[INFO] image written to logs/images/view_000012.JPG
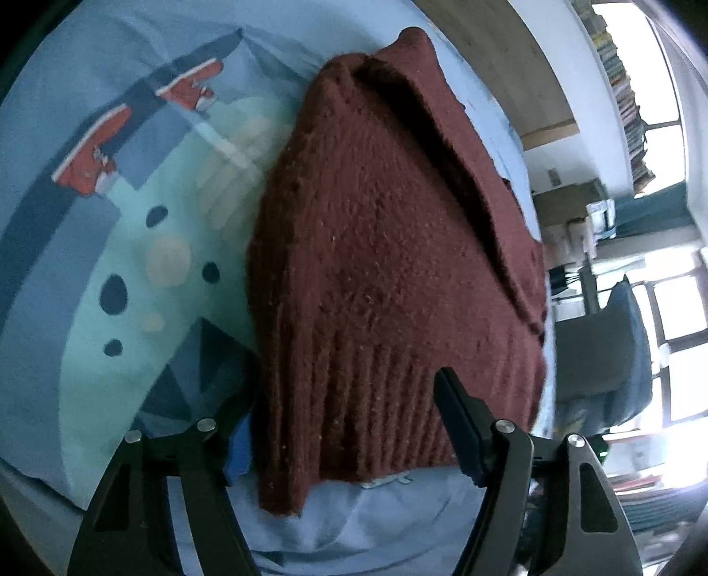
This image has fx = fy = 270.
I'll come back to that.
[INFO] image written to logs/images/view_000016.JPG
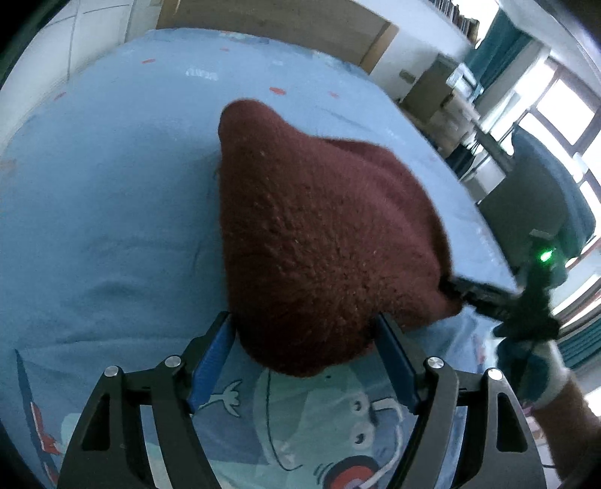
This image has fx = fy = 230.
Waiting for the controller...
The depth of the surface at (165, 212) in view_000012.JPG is 4.1 inches.
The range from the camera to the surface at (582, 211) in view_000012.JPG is 55.5 inches.
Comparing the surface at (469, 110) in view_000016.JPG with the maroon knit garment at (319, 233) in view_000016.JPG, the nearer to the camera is the maroon knit garment at (319, 233) in view_000016.JPG.
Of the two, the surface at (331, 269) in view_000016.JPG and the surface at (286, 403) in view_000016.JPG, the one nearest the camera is the surface at (331, 269) in view_000016.JPG.
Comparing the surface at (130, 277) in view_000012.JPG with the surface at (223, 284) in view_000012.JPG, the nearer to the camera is the surface at (130, 277) in view_000012.JPG.
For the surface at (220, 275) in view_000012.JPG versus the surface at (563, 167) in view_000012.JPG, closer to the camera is the surface at (220, 275) in view_000012.JPG.
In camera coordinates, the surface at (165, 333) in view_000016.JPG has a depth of 5.4 inches.
